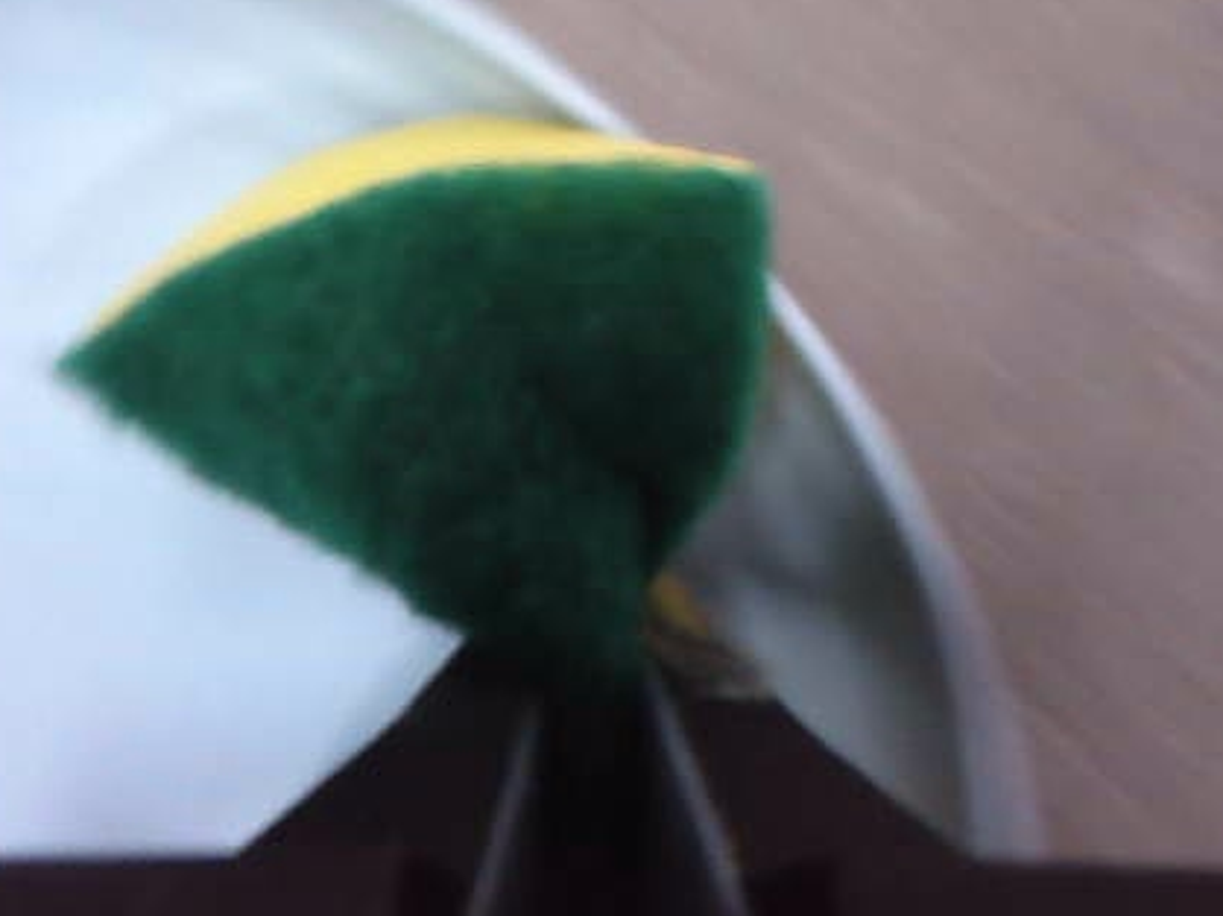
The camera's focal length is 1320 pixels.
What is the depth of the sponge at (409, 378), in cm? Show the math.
Actual size ≈ 3.7 cm
Edges: (335, 546), (525, 121)
Size in the image = √((525 - 335)² + (546 - 121)²) = 466 px
Depth = focal length · actual size / size in the image = 1320 · 3.7 / 466 = 10.5 cm
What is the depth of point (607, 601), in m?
0.107
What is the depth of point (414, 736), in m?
0.095
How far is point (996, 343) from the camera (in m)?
0.344
